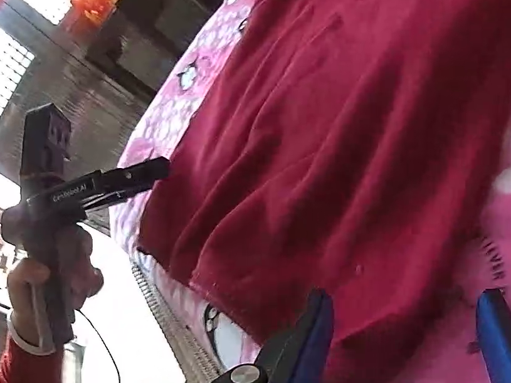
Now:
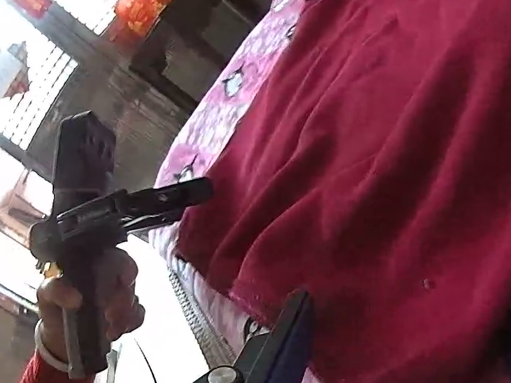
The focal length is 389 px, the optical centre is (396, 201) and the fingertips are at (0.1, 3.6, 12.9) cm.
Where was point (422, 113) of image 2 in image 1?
[358, 113]
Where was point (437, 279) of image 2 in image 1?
[365, 265]
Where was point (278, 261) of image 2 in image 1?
[230, 253]
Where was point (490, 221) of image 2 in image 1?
[413, 214]
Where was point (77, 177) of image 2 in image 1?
[41, 165]
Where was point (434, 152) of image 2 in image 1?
[366, 151]
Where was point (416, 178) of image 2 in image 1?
[350, 175]
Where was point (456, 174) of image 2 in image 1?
[385, 171]
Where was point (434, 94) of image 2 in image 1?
[369, 94]
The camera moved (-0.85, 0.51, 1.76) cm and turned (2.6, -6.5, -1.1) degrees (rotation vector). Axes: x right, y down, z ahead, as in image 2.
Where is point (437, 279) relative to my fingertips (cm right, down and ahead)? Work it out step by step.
Same point in image 1: (365, 265)
Lens distortion: small
Corrected for the turn = (365, 265) rotated by (-2.6, 6.5, 1.1) degrees = (408, 283)
Parallax in x = 408 - 437 = -29 px
Pixels from centre = 408 - 396 = 12 px
Depth = (focal length × move right - pixels from centre × move ahead) / parallax = (389 × (-0.85) - 12 × 1.76) / (-29) = (-330.65 - 21.12) / (-29) = -351.77 / (-29) = 12.1 cm
Right of the camera = (x - centre x) × depth / focal length = (437 - 396) × 12.1 / 389 = 1.3 cm
Down from the camera = (y - centre y) × depth / focal length = (279 - 201) × 12.1 / 389 = 2.4 cm
Offset = (right, down, depth) - fingertips = (1.3, 2.4, 12.1) - (0.1, 3.6, 12.9) = (1.2, -1.2, -0.8) cm
Between the fingers? maybe
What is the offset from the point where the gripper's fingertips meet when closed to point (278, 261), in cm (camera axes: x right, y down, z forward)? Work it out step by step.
Same point in image 1: (230, 253)
Lens distortion: too large to triangulate
Depth ≈ 16.3 cm
Right of the camera ≈ -5.1 cm
Down from the camera ≈ 2.6 cm
Offset = (right, down, depth) - fingertips = (-5.1, 2.6, 16.3) - (0.1, 3.6, 12.9) = (-5.2, -1.0, 3.4) cm
Between the fingers? no
